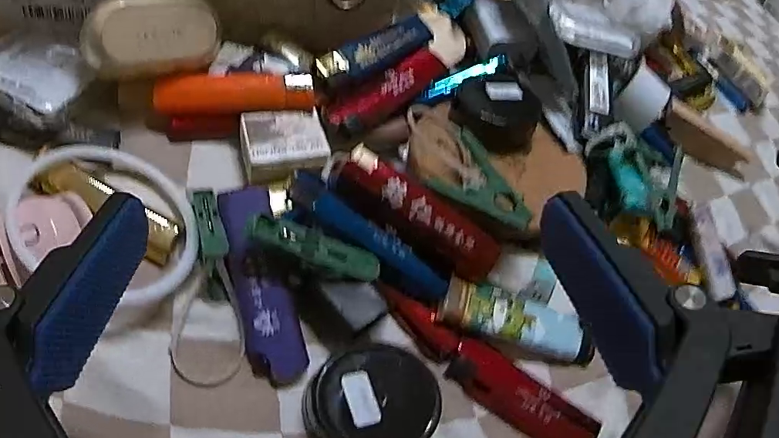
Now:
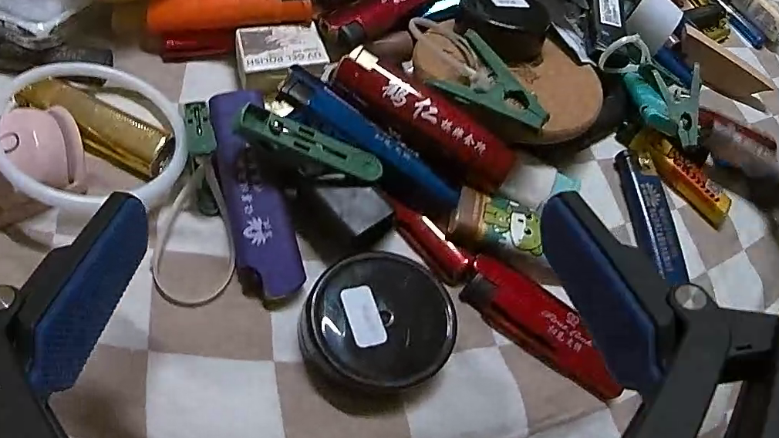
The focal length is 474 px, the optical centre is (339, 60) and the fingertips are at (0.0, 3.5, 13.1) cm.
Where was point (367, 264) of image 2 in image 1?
[364, 354]
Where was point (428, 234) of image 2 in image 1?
[418, 317]
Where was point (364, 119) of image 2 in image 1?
[364, 220]
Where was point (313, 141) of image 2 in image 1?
[318, 246]
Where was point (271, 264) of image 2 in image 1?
[278, 350]
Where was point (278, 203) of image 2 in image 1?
[284, 297]
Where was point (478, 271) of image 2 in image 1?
[462, 352]
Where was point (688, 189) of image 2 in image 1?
[661, 267]
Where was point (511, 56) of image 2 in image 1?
[502, 145]
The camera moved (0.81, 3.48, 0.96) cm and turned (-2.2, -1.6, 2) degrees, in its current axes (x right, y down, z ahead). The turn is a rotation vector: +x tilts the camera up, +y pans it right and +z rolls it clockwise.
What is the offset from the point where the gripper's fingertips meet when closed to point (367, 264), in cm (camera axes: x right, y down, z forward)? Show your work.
Same point in image 1: (364, 354)
Lens distortion: too large to triangulate
Depth by eye ≈ 14.4 cm
Right of the camera ≈ 0.9 cm
Down from the camera ≈ 6.7 cm
From the fingertips = (right, down, depth) − fingertips = (0.9, 6.7, 14.4) − (0.0, 3.5, 13.1) = (0.9, 3.2, 1.3) cm
Between the fingers? no
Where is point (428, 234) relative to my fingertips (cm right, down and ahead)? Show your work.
Same point in image 1: (418, 317)
Lens distortion: too large to triangulate
Depth by eye ≈ 16.7 cm
Right of the camera ≈ 3.3 cm
Down from the camera ≈ 6.5 cm
From the fingertips = (right, down, depth) − fingertips = (3.3, 6.5, 16.7) − (0.0, 3.5, 13.1) = (3.3, 3.0, 3.6) cm
Between the fingers? no
